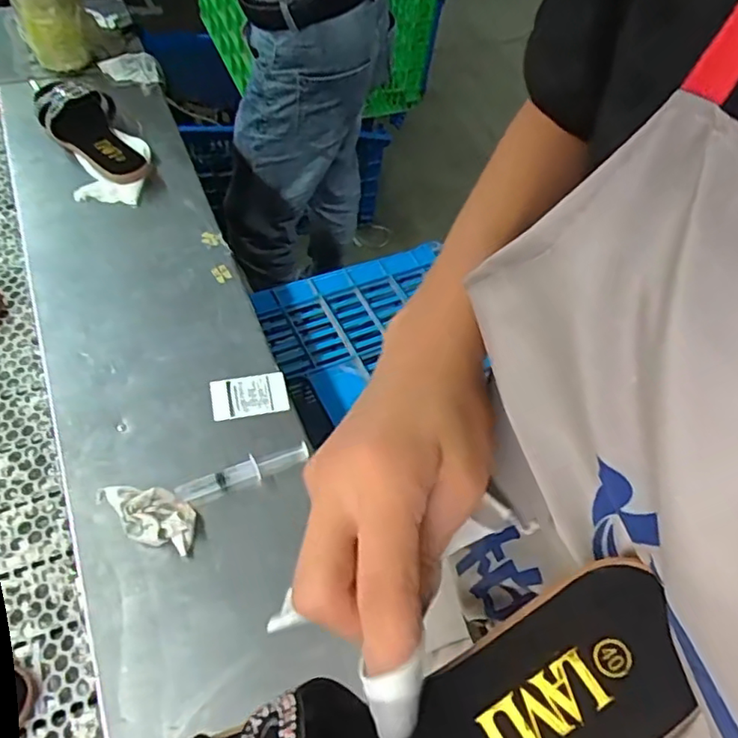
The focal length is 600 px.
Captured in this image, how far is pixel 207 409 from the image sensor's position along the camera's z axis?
64.5cm

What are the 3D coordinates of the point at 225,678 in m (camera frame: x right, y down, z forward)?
(-0.120, 0.258, 0.497)

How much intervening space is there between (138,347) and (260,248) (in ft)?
2.344

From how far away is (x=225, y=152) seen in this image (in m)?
1.687

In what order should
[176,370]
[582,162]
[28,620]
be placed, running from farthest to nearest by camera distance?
[176,370] → [28,620] → [582,162]

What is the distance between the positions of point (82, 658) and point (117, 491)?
0.144m

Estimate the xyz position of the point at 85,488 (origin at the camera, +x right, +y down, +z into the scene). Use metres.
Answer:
(-0.280, 0.118, 0.589)

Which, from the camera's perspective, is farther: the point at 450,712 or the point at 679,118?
the point at 450,712

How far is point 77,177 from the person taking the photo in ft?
2.729

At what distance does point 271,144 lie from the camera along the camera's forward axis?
113.0 cm

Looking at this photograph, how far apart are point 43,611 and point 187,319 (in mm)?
337

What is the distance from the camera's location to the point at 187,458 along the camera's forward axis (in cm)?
60.8

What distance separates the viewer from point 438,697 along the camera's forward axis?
0.217m

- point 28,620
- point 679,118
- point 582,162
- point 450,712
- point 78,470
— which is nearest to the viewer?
point 679,118

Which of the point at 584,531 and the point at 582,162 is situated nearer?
the point at 584,531

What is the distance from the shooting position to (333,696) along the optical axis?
0.712 ft

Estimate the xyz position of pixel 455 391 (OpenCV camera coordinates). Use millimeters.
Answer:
(37, 9, 256)

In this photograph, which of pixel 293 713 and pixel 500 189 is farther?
pixel 500 189

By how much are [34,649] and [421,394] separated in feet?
1.537

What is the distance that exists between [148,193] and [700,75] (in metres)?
0.821

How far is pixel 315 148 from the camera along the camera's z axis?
1.161 metres

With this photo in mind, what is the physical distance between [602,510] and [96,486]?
50.5 cm

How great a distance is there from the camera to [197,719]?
1.564 feet
